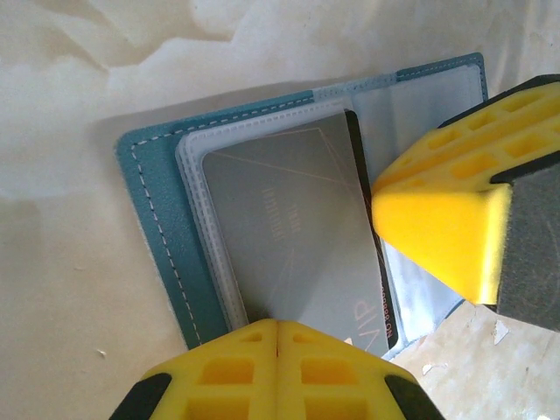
1. camera to the spot at (64, 220) distance pls
(Unit: cm) Tell me briefly.
7.5 centimetres, roughly.
2. Tell me how far into the scene the spot at (186, 384) sits, measured from the camera. (Unit: cm) Tell me briefly.
Approximately 6.2 centimetres.
3. Please compare the spot at (28, 329) and the spot at (252, 294) and say which is nearer to the camera. Tell me briefly.
Should be the spot at (28, 329).
4. the depth at the spot at (17, 131) (cm)? Answer in a sentence.
It's 7.0 centimetres away.
5. depth of the spot at (548, 171)
(Unit: cm) Tell me briefly.
Somewhere near 7.0 centimetres.
